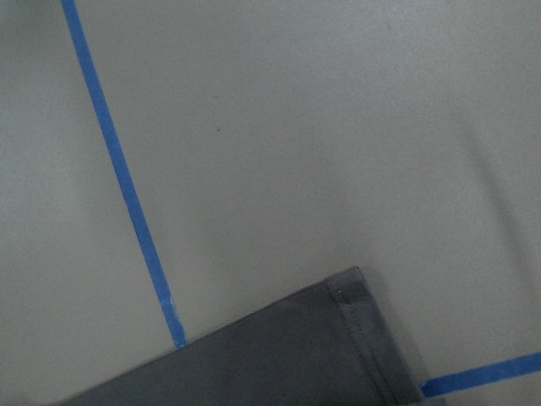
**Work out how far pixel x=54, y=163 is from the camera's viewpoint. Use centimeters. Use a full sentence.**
The distance from the camera to pixel x=54, y=163 is 28.1cm.

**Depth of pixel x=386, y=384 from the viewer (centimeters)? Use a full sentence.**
In camera coordinates, pixel x=386, y=384 has a depth of 22.7cm.

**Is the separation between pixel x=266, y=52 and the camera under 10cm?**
No.

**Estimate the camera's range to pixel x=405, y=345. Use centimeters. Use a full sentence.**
From the viewpoint of this photo, pixel x=405, y=345 is 22.5cm away.

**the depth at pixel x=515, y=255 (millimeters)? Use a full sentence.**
From where the picture was taken, pixel x=515, y=255 is about 213mm away.

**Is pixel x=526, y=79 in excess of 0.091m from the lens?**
Yes.

